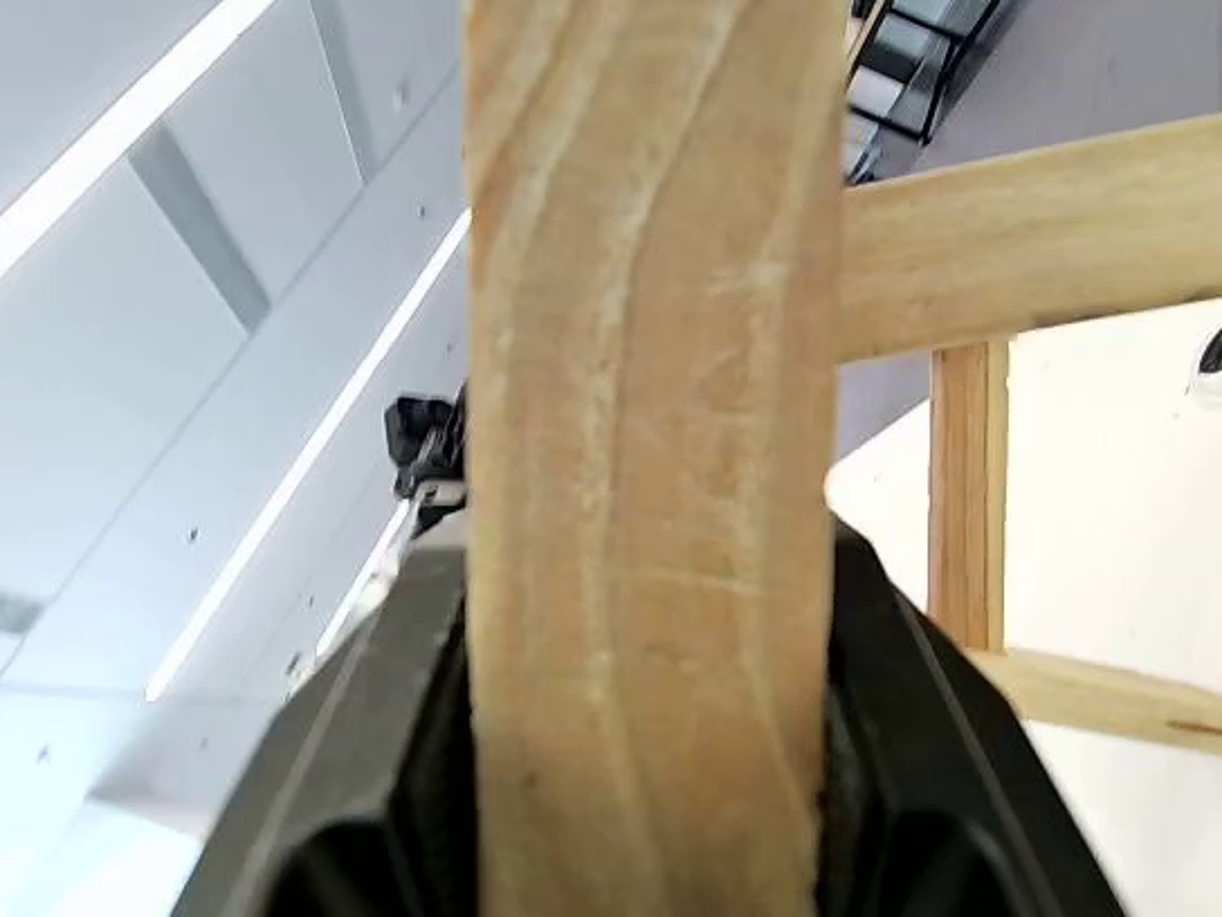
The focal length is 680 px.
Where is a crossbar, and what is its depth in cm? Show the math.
Pixel: (1104, 219)
Opposite edges: (1099, 137), (1130, 312)
Size in pixels = sqrt((1130 - 1099)^2 + (312 - 137)^2) = 178 px
Physical size: about 2.5 cm
Distance = focal length * physical size / size in pixels = 680 * 2.5 / 178 = 9.6 cm
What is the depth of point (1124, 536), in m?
0.357
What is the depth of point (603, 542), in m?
0.060
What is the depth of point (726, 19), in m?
0.060
